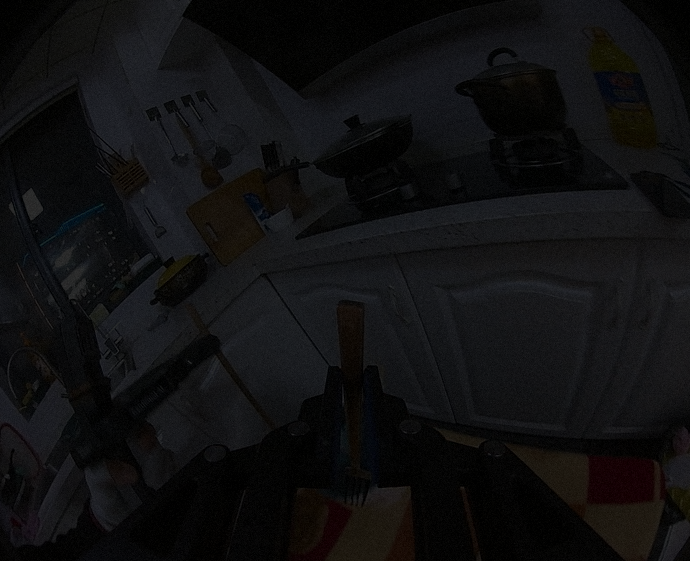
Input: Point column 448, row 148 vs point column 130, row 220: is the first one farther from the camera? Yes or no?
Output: no
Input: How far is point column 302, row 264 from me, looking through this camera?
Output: ~63.6 cm
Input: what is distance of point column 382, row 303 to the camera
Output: ~60.9 cm
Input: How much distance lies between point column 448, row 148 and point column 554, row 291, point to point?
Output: ~66.8 cm
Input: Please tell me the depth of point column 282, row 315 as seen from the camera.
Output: ~85.2 cm
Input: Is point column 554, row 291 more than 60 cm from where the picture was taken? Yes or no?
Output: no
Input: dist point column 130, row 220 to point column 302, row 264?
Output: ~97.7 cm
